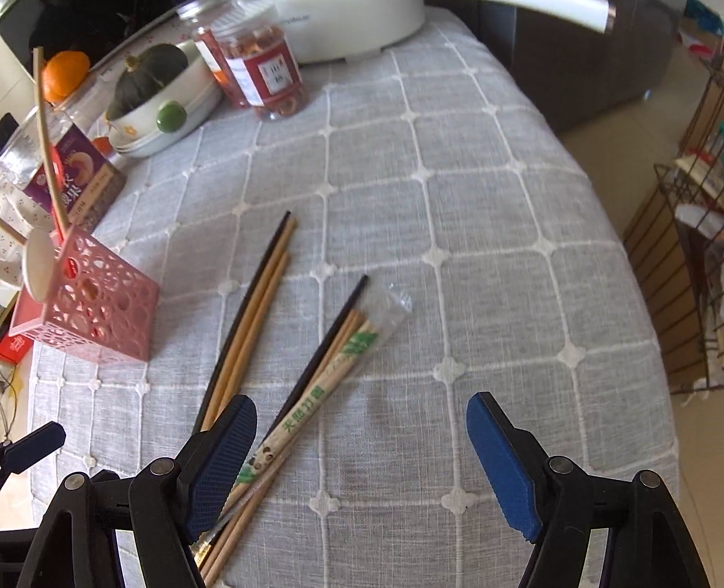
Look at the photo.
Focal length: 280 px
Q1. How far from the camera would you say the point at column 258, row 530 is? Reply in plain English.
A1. The distance between the camera and the point at column 258, row 530 comes out to 0.156 m.

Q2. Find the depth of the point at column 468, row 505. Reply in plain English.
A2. The picture puts the point at column 468, row 505 at a depth of 0.142 m.

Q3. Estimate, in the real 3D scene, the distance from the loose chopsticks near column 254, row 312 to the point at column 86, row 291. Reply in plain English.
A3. The point at column 86, row 291 lies at a distance from the loose chopsticks near column 254, row 312 of about 0.121 m.

